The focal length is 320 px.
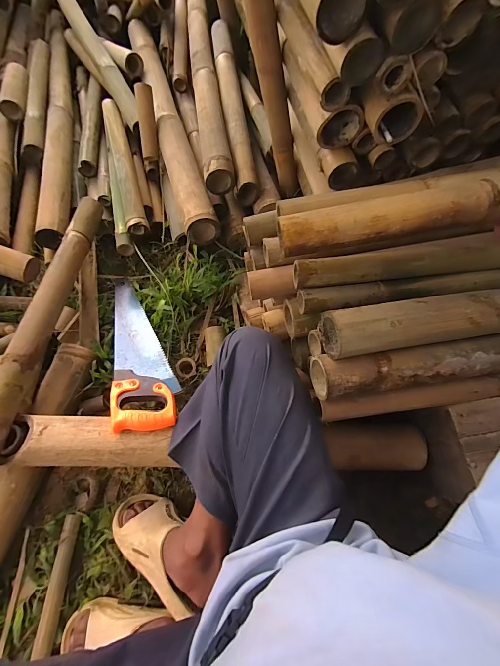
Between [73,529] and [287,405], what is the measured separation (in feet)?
1.651

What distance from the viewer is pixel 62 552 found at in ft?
1.975

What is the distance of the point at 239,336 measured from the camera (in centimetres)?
51.8

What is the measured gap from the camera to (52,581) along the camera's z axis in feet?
1.921

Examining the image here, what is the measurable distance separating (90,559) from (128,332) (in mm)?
459

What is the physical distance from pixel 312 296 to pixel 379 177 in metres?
0.358

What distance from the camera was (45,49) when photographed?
1105 millimetres

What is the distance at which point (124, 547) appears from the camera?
58.3 centimetres

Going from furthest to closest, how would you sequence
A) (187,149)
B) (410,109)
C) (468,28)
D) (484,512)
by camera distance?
(187,149), (410,109), (468,28), (484,512)

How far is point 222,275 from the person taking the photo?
0.856 metres

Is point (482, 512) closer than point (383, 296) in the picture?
Yes

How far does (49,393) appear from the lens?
67.4 cm

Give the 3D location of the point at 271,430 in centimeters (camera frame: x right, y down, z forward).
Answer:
(3.1, 14.3, 46.7)

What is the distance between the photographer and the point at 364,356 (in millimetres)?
466

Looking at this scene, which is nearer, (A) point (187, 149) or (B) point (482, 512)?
(B) point (482, 512)

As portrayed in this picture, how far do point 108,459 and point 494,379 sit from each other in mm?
668

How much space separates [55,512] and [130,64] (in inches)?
51.98

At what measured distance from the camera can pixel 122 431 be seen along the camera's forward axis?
1.909 ft

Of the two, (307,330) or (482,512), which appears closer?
(482,512)

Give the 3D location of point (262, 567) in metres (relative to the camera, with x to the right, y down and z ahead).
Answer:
(0.014, 0.275, 0.373)

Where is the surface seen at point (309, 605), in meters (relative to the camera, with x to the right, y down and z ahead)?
(0.050, 0.231, 0.271)

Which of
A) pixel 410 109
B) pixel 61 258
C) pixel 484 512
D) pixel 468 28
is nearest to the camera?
pixel 484 512

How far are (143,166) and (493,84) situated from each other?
884 millimetres
